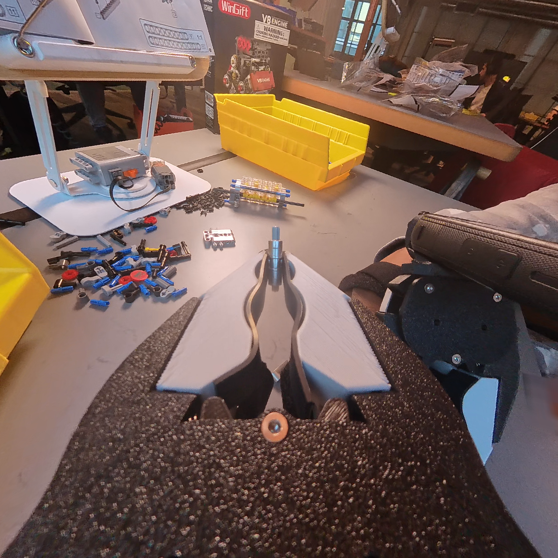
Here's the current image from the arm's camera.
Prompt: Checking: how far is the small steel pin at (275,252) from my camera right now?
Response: 125 millimetres.

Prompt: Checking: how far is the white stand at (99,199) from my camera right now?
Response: 324 millimetres.

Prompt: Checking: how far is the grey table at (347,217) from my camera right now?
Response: 432 millimetres.

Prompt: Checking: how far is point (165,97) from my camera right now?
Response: 1720 millimetres.

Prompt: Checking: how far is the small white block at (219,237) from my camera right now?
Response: 311 millimetres.

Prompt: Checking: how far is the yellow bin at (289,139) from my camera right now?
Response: 444 millimetres.

